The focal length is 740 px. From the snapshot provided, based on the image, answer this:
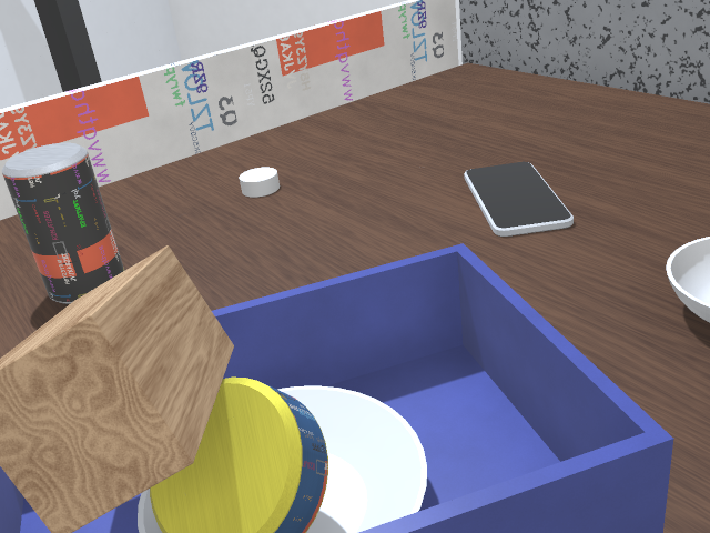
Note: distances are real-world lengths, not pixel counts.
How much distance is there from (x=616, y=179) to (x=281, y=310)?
1.349 ft

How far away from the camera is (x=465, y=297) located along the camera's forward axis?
1.545 feet

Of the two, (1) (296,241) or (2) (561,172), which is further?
(2) (561,172)

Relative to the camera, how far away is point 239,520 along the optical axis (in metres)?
0.328

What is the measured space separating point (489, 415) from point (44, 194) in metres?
0.375

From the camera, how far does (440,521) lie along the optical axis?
0.280 m

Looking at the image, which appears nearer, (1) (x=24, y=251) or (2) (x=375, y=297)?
(2) (x=375, y=297)

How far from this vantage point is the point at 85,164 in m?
0.588

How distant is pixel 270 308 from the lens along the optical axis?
1.443ft

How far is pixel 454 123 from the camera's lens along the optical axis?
90.6 centimetres

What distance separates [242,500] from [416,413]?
0.144 m

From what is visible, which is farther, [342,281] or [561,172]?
[561,172]

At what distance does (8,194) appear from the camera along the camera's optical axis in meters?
0.847

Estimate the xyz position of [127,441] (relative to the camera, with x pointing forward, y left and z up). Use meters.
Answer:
(0.270, 0.084, -0.064)

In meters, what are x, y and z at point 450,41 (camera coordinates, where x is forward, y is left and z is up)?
(1.171, -0.152, 0.357)

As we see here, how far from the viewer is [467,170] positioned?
75.0cm

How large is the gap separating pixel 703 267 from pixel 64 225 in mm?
483
